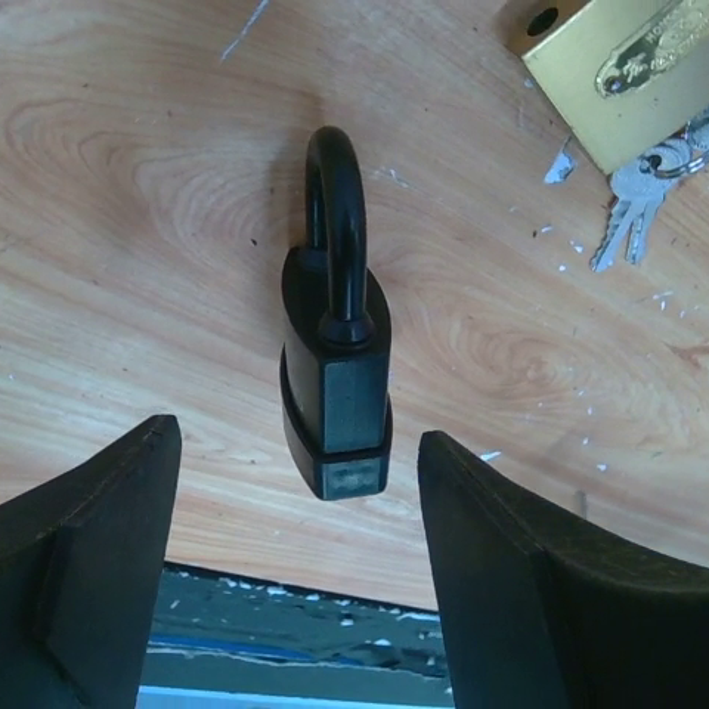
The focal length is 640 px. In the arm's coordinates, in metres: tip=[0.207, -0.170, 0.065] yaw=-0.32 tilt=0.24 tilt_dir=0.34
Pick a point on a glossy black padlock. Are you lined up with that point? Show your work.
Glossy black padlock: pixel (338, 384)
Where the gripper would land: (281, 376)
Offset right in the image ~ 0.011 m
Offset up in the image ~ 0.011 m
Image right, in the arm's axes = (cos(yaw), sin(yaw)) = (cos(-0.32), sin(-0.32)) = (0.949, -0.315)
Image up, in the arm's axes = (-sin(yaw), cos(yaw)) = (0.315, 0.949)
Move = offset right * image right + offset up * image up = 0.011 * (0.949, -0.315) + 0.011 * (0.315, 0.949) = (0.014, 0.007) m
New position = tip + move = (0.207, -0.170) + (0.014, 0.007) = (0.221, -0.163) m
Length of the move = sqrt(0.014**2 + 0.007**2) = 0.016 m
Lined up (within 0.02 m)? 0.016 < 0.02, so yes
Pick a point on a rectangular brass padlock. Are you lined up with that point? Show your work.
Rectangular brass padlock: pixel (652, 65)
Where the gripper would land: (281, 376)
Offset right in the image ~ 0.088 m
Offset up in the image ~ 0.069 m
Image right, in the arm's axes = (cos(yaw), sin(yaw)) = (cos(-0.32), sin(-0.32)) = (0.949, -0.315)
Image up, in the arm's axes = (-sin(yaw), cos(yaw)) = (0.315, 0.949)
Move = offset right * image right + offset up * image up = 0.088 * (0.949, -0.315) + 0.069 * (0.315, 0.949) = (0.105, 0.038) m
New position = tip + move = (0.207, -0.170) + (0.105, 0.038) = (0.312, -0.132) m
Length of the move = sqrt(0.105**2 + 0.038**2) = 0.112 m
Lined up (within 0.02 m)? 0.112 >= 0.02, so no
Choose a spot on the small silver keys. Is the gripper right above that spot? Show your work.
Small silver keys: pixel (638, 200)
Where the gripper would land: (281, 376)
Offset right in the image ~ 0.110 m
Offset up in the image ~ 0.026 m
Image right, in the arm's axes = (cos(yaw), sin(yaw)) = (cos(-0.32), sin(-0.32)) = (0.949, -0.315)
Image up, in the arm's axes = (-sin(yaw), cos(yaw)) = (0.315, 0.949)
Move = offset right * image right + offset up * image up = 0.110 * (0.949, -0.315) + 0.026 * (0.315, 0.949) = (0.113, -0.010) m
New position = tip + move = (0.207, -0.170) + (0.113, -0.010) = (0.320, -0.180) m
Length of the move = sqrt(0.113**2 + (-0.010)**2) = 0.113 m
Lined up (within 0.02 m)? 0.113 >= 0.02, so no
